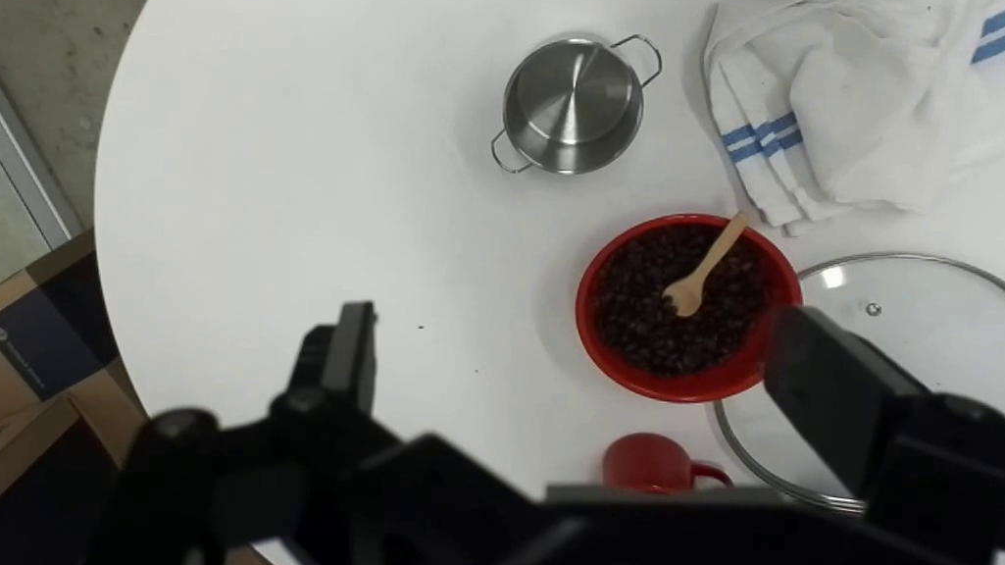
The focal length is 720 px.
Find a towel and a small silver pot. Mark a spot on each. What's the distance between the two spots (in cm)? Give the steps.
Towel: pixel (882, 64), depth: about 46.0 cm
Small silver pot: pixel (573, 90), depth: about 52.5 cm
Difference in the image plane: about 18.5 cm
Depth difference = 52.5 - 46.0 = 6.5 cm
Straight-line distance = sqrt(difference in the image plane^2 + depth difference^2) = sqrt(18.5^2 + 6.5^2) = 19.6 cm
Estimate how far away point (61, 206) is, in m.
1.670
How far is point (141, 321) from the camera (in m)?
0.754
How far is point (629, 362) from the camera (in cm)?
57.8
